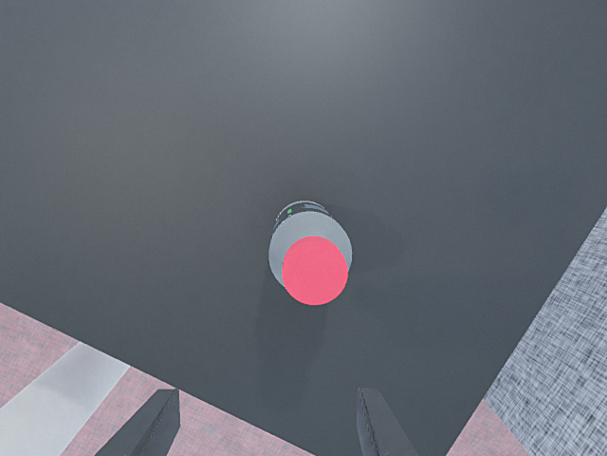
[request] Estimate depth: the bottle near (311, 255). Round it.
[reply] The distance between the lens and the bottle near (311, 255) is 7 in.
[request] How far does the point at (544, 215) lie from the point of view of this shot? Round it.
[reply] The point at (544, 215) is at a depth of 13 in.
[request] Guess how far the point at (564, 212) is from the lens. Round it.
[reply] The point at (564, 212) is at a depth of 13 in.
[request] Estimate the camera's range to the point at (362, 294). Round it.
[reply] The camera is separated from the point at (362, 294) by 13 in.
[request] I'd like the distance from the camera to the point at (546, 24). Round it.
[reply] The point at (546, 24) is at a depth of 12 in.
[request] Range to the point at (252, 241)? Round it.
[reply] Relative to the camera, the point at (252, 241) sits at a depth of 12 in.
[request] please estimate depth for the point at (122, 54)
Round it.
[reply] The depth of the point at (122, 54) is 12 in.
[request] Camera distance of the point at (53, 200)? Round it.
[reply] In this image, the depth of the point at (53, 200) is roughly 12 in.
